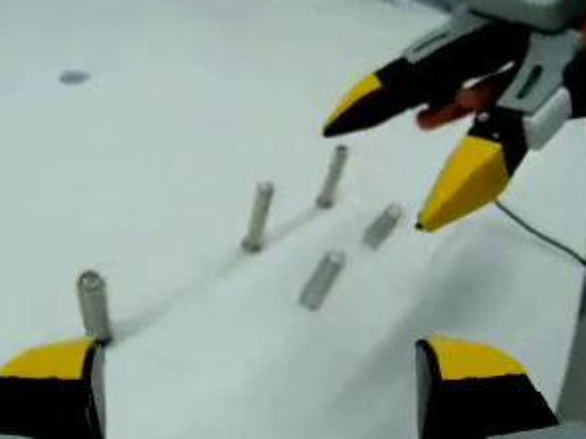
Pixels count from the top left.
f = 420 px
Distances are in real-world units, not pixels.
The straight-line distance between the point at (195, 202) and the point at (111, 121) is 14.7 centimetres.
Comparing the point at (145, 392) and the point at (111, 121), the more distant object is the point at (111, 121).
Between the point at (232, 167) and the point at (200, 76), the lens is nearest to the point at (232, 167).
